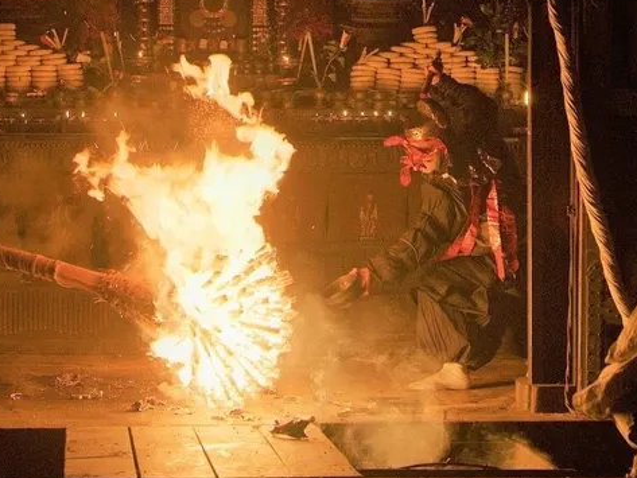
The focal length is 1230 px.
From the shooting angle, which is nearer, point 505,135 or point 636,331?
point 636,331

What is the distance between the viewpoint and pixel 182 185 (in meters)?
10.4

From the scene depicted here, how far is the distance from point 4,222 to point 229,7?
10.8ft

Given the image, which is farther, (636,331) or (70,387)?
(70,387)

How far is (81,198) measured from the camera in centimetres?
1174

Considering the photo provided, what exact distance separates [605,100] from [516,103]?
4653mm

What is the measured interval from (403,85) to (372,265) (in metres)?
2.98

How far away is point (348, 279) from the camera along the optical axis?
1013cm

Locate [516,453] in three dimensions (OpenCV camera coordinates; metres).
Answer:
(1.22, 1.33, 7.91)

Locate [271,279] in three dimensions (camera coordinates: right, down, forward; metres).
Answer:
(-0.37, 0.32, 9.66)

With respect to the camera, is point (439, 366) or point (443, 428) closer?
point (443, 428)

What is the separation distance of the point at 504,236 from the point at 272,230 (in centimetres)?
282

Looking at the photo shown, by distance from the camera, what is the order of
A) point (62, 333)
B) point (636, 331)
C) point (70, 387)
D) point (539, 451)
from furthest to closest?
point (62, 333) → point (70, 387) → point (539, 451) → point (636, 331)

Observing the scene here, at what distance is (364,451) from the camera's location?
8.09 m

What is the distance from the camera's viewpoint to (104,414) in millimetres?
8572

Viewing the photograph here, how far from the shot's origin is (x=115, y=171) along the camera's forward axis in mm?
10875

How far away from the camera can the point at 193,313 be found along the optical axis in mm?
9195

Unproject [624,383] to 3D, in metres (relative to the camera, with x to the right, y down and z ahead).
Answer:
(1.47, 0.69, 6.15)

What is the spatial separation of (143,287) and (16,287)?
255 cm

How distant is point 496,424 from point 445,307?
82.2 inches

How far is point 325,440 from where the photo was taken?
7.37 metres

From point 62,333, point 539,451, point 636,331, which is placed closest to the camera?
point 636,331

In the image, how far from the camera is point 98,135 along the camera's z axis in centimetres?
1183
